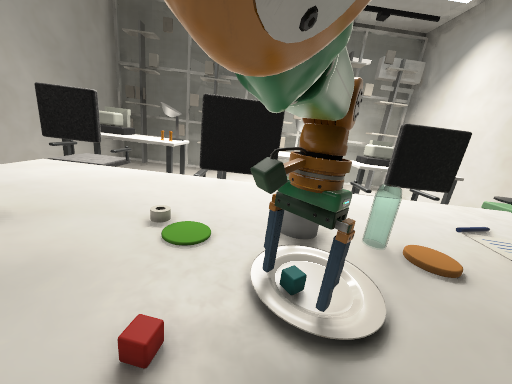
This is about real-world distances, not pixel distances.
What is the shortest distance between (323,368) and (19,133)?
3.938 meters

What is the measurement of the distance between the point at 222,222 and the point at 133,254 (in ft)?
0.679

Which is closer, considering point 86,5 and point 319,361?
point 319,361

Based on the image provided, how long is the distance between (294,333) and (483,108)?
4.445 metres

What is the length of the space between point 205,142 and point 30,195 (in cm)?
77.9

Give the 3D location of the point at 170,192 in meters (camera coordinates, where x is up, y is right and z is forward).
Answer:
(-0.002, -0.280, 0.690)

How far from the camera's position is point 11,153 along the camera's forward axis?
100.17 inches

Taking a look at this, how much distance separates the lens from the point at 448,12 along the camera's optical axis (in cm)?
352.5

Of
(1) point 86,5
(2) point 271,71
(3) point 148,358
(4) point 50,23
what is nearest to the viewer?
(2) point 271,71

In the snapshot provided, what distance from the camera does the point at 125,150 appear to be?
2.066 metres

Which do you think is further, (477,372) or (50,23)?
(50,23)

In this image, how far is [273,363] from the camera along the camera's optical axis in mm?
215

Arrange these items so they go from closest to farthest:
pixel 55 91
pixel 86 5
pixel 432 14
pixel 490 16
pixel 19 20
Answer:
pixel 55 91, pixel 19 20, pixel 490 16, pixel 86 5, pixel 432 14

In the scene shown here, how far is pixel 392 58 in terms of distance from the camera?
3.979 meters

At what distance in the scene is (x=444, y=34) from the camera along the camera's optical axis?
379.9 cm

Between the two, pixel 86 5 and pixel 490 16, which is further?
pixel 86 5

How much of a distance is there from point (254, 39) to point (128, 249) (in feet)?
1.352

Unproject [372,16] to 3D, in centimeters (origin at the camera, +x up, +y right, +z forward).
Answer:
(324.2, 215.2, 389.2)

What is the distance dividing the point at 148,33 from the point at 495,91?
214.74 inches

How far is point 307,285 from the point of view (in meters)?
0.327

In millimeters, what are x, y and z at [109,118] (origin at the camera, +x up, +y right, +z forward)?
(874, -1743, 2507)

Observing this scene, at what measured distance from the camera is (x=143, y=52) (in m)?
3.940

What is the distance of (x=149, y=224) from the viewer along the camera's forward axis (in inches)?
18.30
